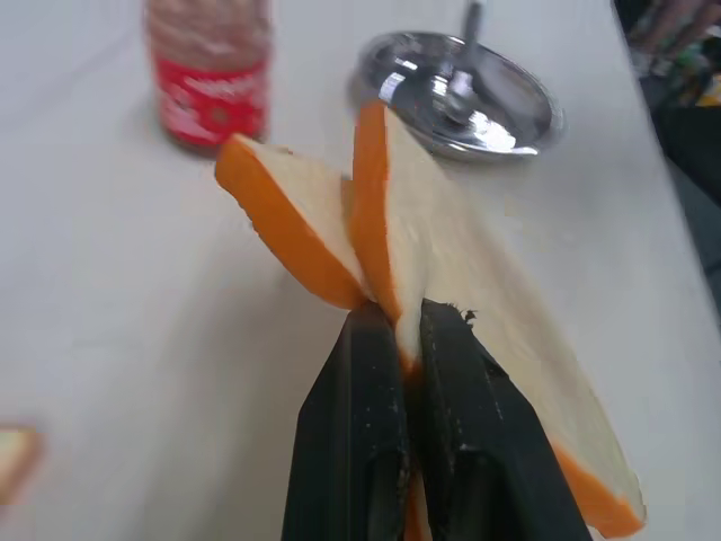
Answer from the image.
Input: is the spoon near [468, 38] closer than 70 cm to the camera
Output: yes
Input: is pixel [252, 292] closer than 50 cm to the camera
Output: yes
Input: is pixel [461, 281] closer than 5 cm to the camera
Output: no
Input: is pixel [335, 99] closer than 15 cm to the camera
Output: no
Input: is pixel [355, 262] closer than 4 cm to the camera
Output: no
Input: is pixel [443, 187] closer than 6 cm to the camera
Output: no
